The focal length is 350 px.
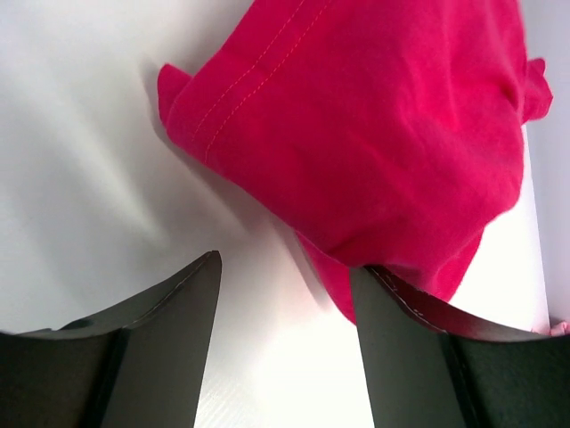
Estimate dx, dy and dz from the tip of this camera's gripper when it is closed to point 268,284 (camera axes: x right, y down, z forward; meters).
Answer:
(-0.008, 0.018, 0.039)

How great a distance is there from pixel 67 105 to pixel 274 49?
77 millimetres

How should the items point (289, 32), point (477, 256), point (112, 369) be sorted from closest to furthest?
point (112, 369) < point (289, 32) < point (477, 256)

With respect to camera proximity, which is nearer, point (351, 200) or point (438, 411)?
point (438, 411)

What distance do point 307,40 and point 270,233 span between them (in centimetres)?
9.7

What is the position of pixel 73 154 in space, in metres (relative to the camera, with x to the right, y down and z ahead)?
(-0.077, -0.023, 0.125)

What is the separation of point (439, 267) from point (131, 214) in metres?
0.122

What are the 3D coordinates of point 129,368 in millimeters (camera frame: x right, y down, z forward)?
(-30, 29, 66)

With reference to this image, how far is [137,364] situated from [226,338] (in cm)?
10.8

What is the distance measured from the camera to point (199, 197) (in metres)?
0.158

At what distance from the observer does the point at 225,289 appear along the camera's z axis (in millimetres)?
171

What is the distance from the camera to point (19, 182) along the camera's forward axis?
11.6cm

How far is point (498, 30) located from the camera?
0.161 m

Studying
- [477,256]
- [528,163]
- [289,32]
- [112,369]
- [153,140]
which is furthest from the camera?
[528,163]

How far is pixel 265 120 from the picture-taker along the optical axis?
4.79 inches

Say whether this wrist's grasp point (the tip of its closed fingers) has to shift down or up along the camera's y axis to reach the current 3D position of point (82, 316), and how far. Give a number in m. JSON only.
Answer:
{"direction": "down", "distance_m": 0.019}

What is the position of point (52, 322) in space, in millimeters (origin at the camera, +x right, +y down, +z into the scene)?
(-85, 38, 125)

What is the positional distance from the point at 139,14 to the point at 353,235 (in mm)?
120

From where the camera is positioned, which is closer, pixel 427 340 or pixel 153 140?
pixel 427 340

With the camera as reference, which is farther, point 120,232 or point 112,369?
point 120,232

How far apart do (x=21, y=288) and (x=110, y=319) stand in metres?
0.065

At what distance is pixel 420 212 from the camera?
0.122 meters

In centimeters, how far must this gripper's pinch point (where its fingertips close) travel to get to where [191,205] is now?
4.8

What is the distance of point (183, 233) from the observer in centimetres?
15.5

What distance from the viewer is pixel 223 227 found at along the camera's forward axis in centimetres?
16.8

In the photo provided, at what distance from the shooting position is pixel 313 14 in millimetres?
120

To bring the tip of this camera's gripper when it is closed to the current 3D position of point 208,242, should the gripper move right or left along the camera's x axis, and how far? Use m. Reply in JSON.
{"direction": "left", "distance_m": 0.035}
